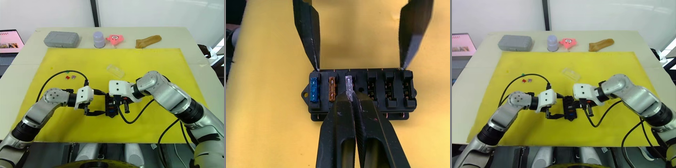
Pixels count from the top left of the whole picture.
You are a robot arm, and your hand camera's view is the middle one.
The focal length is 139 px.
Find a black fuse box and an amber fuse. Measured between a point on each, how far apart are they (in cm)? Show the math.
Black fuse box: at (373, 92), depth ≈ 11.9 cm
Amber fuse: at (332, 90), depth ≈ 11.5 cm
Gap in the image plane ≈ 3.5 cm
Depth gap = 11.9 - 11.5 = 0.4 cm
Total distance = √(gap in the image plane² + depth gap²) = √(3.5² + 0.4²) = 3.5 cm
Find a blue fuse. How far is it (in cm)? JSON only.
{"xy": [314, 89], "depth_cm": 11.5}
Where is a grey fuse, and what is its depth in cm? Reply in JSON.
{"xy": [349, 83], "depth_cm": 10.5}
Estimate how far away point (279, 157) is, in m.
0.130
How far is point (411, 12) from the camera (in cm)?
10.3
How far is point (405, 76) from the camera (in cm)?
11.3
